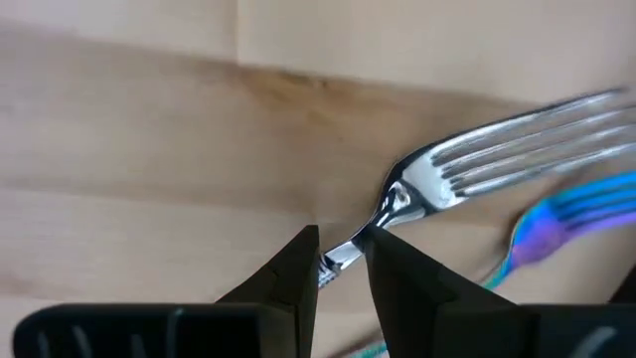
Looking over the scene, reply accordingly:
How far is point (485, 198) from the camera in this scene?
0.102m

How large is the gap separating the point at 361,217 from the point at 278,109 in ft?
0.136

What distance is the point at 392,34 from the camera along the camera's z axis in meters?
0.079

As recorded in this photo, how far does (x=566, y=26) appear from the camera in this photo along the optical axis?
81 millimetres

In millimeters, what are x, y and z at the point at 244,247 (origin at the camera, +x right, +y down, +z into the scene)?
(-22, 21, 103)

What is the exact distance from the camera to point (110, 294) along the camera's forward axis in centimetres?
10.8

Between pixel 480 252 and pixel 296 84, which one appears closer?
pixel 296 84

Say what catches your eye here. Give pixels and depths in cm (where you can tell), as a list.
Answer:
- silver fork [477, 158]: 9.6 cm
- blue fork [566, 215]

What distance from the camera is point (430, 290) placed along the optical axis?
6.4 cm

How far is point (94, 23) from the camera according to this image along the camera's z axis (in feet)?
0.245

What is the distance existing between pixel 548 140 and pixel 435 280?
61 millimetres

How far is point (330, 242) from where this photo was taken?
10.4cm

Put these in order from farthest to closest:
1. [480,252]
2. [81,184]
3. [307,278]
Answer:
[480,252] > [81,184] > [307,278]

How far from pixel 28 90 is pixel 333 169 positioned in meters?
0.080

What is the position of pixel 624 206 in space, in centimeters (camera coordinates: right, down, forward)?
(10.0, 0.8, 10.4)

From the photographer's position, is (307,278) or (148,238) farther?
(148,238)

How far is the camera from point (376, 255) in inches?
3.68

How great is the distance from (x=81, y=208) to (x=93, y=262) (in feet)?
0.064
